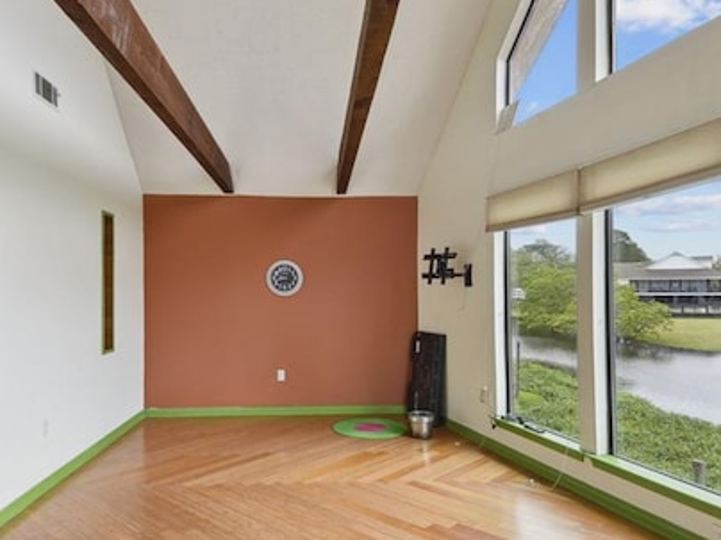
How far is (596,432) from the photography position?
10.6 ft

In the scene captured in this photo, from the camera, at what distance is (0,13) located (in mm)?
2512

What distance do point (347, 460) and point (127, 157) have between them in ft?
11.8

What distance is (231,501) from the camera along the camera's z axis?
121 inches

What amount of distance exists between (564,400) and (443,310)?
169cm

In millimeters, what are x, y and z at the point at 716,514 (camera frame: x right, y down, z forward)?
(1773, 1233, 2475)

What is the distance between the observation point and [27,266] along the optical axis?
2.97 m

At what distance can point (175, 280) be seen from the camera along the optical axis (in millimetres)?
5262

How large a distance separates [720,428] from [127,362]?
189 inches

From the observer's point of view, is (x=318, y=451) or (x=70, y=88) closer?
(x=70, y=88)

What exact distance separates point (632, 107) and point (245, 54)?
293cm

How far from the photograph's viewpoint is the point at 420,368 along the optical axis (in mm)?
5253

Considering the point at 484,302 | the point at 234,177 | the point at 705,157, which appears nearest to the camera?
the point at 705,157

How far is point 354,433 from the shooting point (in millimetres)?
4674

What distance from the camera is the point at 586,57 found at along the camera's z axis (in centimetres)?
333

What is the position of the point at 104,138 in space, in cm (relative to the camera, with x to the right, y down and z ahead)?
(-223, -114, 397)

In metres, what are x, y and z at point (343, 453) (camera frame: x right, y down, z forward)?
(-0.17, 1.63, 4.12)

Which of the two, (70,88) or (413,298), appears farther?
(413,298)

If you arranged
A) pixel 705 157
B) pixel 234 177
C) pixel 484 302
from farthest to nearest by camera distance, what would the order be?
1. pixel 234 177
2. pixel 484 302
3. pixel 705 157

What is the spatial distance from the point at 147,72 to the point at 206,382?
3670 millimetres

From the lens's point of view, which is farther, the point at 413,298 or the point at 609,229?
the point at 413,298

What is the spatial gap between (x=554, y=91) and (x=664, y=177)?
1341 mm

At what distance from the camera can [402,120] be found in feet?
15.9
